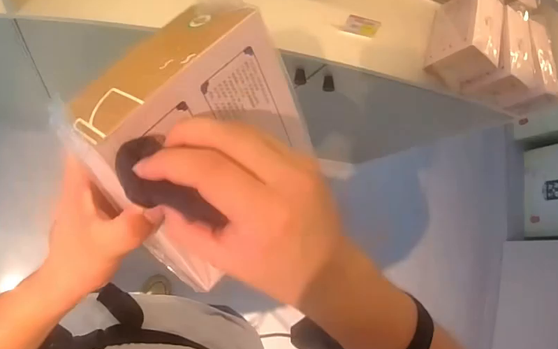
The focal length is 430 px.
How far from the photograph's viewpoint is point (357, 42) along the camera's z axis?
75.7 cm

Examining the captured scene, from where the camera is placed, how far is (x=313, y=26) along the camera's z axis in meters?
0.726

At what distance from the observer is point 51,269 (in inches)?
11.12

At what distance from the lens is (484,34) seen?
697mm

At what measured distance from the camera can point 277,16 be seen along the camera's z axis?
710 mm

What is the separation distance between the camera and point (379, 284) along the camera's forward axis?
0.286 metres

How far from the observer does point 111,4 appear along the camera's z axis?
63.5 centimetres

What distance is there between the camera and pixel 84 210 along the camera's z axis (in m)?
0.282

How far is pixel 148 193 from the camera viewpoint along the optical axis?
0.759 ft
